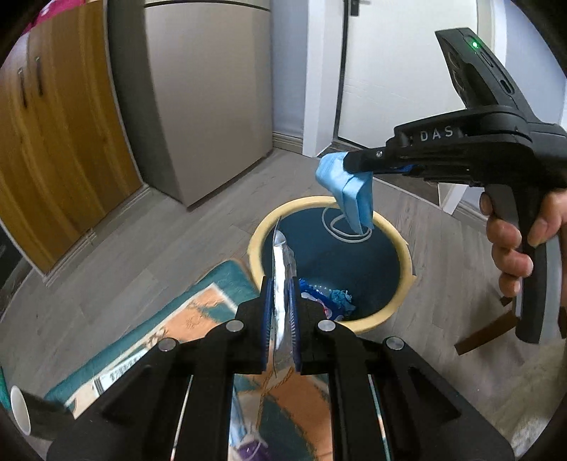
How do the point at (322, 110) and the point at (386, 292) compare, which is closer to the camera? Format: JSON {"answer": "point at (386, 292)"}
distance camera the point at (239, 171)
In inches, please. Format: JSON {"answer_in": 35.9}
how far is it the point at (273, 51) to the point at (239, 171)
In inches, please. Format: JSON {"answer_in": 24.2}
